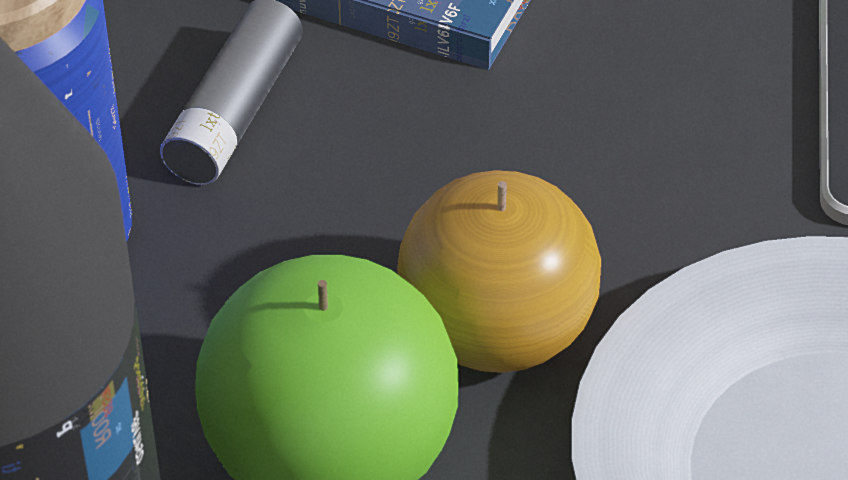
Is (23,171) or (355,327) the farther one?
(355,327)

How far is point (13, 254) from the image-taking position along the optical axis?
19.49 inches

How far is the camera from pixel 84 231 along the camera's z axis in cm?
50.9

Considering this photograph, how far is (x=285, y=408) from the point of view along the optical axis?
0.648m

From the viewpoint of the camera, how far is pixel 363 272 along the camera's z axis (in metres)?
0.671

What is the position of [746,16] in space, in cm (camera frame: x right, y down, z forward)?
(11.2, -7.8, 83.4)

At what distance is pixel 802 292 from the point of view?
735 millimetres

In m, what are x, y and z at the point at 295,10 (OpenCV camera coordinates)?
(-0.045, -0.080, 0.836)

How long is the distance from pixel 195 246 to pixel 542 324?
0.421 feet

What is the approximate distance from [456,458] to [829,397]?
0.113m

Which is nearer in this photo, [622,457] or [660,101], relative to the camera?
[622,457]

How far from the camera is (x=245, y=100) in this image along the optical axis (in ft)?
2.570

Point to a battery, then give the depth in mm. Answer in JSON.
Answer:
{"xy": [231, 92], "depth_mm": 781}

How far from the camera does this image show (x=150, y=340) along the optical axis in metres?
0.738

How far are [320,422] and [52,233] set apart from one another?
0.533 feet

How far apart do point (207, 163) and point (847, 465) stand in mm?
224

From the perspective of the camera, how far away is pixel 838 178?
2.532ft

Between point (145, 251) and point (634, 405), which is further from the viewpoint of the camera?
point (145, 251)
